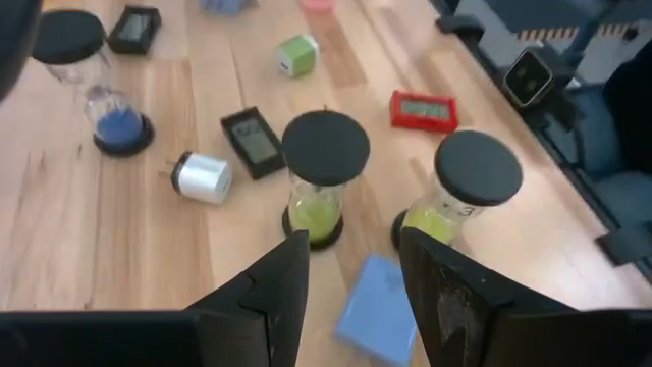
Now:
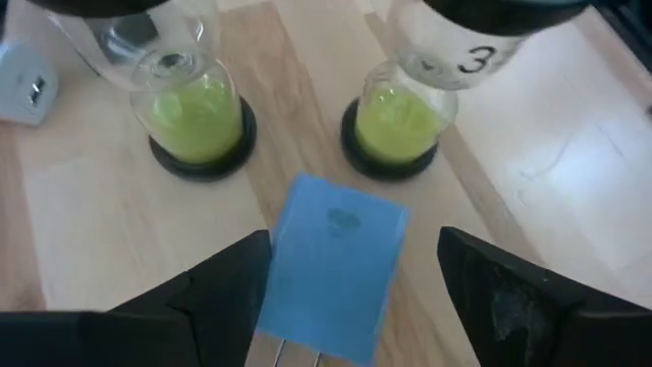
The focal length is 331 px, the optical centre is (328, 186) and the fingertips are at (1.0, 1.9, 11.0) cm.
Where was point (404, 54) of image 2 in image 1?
[434, 198]
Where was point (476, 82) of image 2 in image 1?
[467, 219]
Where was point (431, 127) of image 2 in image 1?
[446, 236]
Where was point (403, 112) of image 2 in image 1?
[432, 225]
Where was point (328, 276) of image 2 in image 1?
[383, 315]
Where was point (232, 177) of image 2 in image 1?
[326, 251]
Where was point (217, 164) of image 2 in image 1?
[321, 242]
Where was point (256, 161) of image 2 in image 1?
[340, 243]
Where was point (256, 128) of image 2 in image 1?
[342, 223]
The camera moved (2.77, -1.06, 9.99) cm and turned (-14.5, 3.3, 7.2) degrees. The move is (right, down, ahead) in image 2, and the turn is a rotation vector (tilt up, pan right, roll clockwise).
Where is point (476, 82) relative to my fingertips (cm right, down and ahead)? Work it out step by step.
Same point in image 1: (467, 219)
Lens distortion: small
Without the rotation = (467, 219) rotated by (14.5, -3.3, -7.2) degrees = (444, 119)
Shift in y = 119 - 82 = 37 px
Pixels from centre = 119 - 186 = -67 px
Depth = (focal length * move down - pixels from centre * move ahead) / shift = (331 * (-1.06) - (-67) * 9.99) / 37 = (-350.86 - (-669.33)) / 37 = 318.47 / 37 = 8.6 cm
Right of the camera = (x - centre x) * depth / focal length = (476 - 328) * 8.6 / 331 = 3.8 cm
Down from the camera = (y - centre y) * depth / focal length = (82 - 186) * 8.6 / 331 = -2.7 cm
From the fingertips = (right, down, depth) - fingertips = (3.8, -2.7, 8.6) - (1.0, 1.9, 11.0) = (2.8, -4.6, -2.4) cm
Is that point where the fingertips would close? no
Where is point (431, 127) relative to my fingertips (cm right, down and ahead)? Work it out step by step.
Same point in image 1: (446, 236)
Lens distortion: small
Without the rotation = (446, 236) rotated by (14.5, -3.3, -7.2) degrees = (425, 138)
Shift in y = 138 - 127 = 11 px
Pixels from centre = 138 - 186 = -48 px
Depth = (focal length * move down - pixels from centre * move ahead) / shift = (331 * (-1.06) - (-48) * 9.99) / 11 = (-350.86 - (-479.52)) / 11 = 128.66 / 11 = 11.7 cm
Right of the camera = (x - centre x) * depth / focal length = (431 - 328) * 11.7 / 331 = 3.6 cm
Down from the camera = (y - centre y) * depth / focal length = (127 - 186) * 11.7 / 331 = -2.1 cm
From the fingertips = (right, down, depth) - fingertips = (3.6, -2.1, 11.7) - (1.0, 1.9, 11.0) = (2.6, -4.0, 0.7) cm
Is that point where the fingertips would close? no
